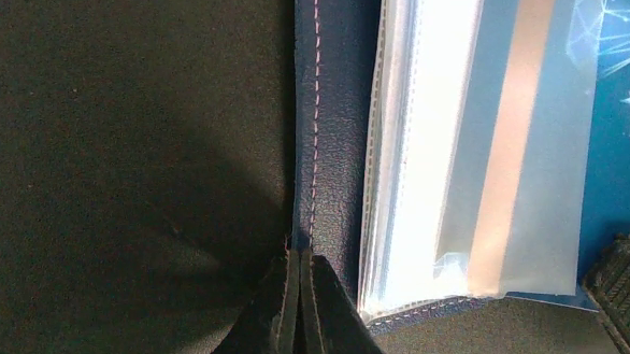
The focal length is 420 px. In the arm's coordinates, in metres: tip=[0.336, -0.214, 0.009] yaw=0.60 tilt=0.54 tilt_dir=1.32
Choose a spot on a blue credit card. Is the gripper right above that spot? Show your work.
Blue credit card: at (532, 117)
Where the gripper would land: (297, 275)
Error right in the picture ≈ 0.065 m
Error up in the picture ≈ 0.036 m
Picture right, in the arm's axes = (cos(yaw), sin(yaw)) = (cos(0.60), sin(0.60)) = (0.825, 0.565)
Picture up, in the arm's axes = (-sin(yaw), cos(yaw)) = (-0.565, 0.825)
Move = error right × picture right + error up × picture up = 0.065 × (0.825, 0.565) + 0.036 × (-0.565, 0.825) = (0.033, 0.066) m
Target = tip + move = (0.336, -0.214) + (0.033, 0.066) = (0.369, -0.148) m
Distance to move = √(0.033² + 0.066²) = 0.074 m
Lined up (within 0.02 m)? 0.074 ≥ 0.02, so no
